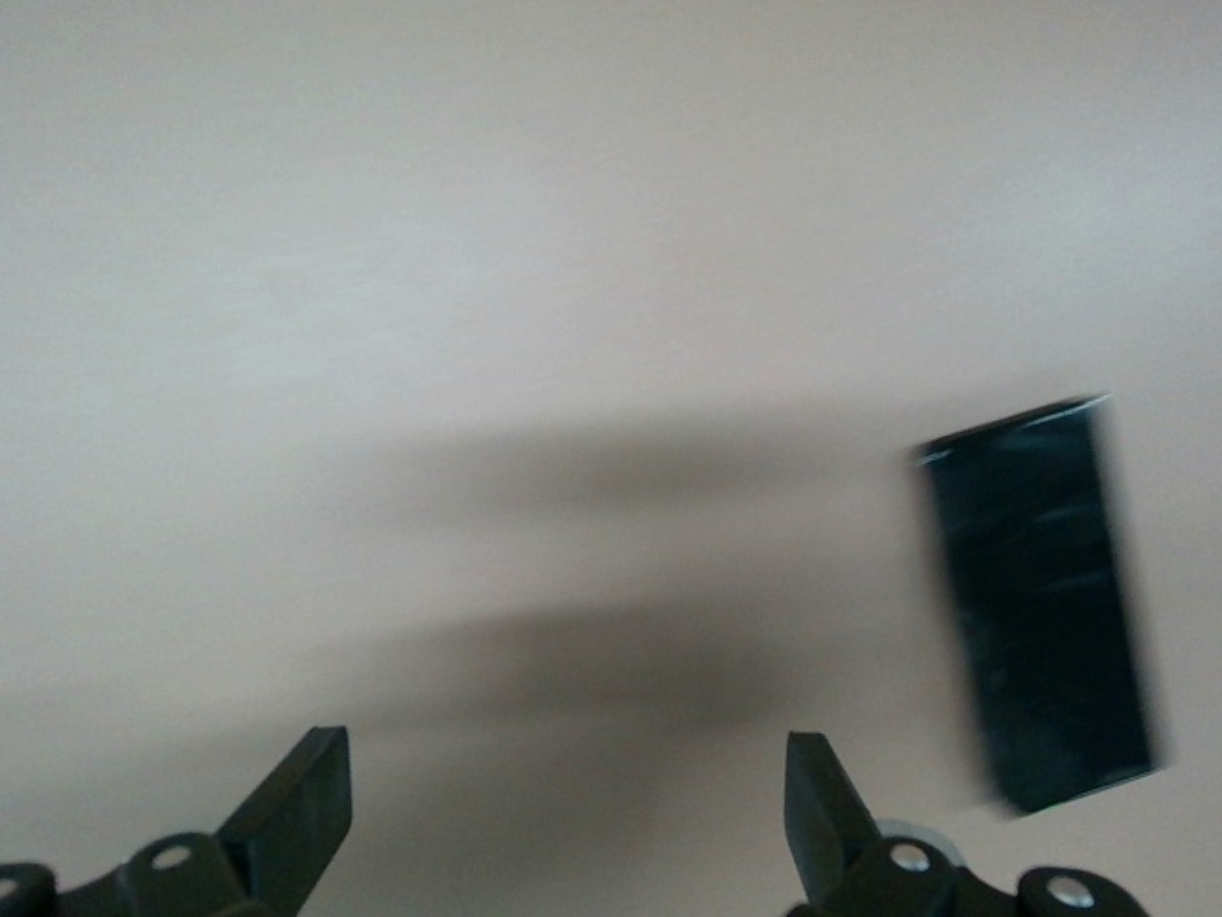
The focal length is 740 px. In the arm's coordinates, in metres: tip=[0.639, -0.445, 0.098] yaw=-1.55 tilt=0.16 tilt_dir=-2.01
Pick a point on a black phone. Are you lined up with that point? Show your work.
Black phone: pixel (1041, 612)
Spot straight below the gripper: (547, 595)
Offset right in the image ≈ 0.184 m
Offset up in the image ≈ -0.014 m
Image right, in the arm's axes = (cos(yaw), sin(yaw)) = (cos(-1.55), sin(-1.55)) = (0.021, -1.000)
Image up, in the arm's axes = (-sin(yaw), cos(yaw)) = (1.000, 0.021)
Move = offset right · image right + offset up · image up = 0.184 · (0.021, -1.000) + (-0.014) · (1.000, 0.021) = (-0.010, -0.184) m
Goal = tip + move = (0.639, -0.445) + (-0.010, -0.184) = (0.629, -0.629) m
Length of the move = √((-0.010)² + (-0.184)²) = 0.184 m
Lined up (within 0.02 m)? 0.184 ≥ 0.02, so no
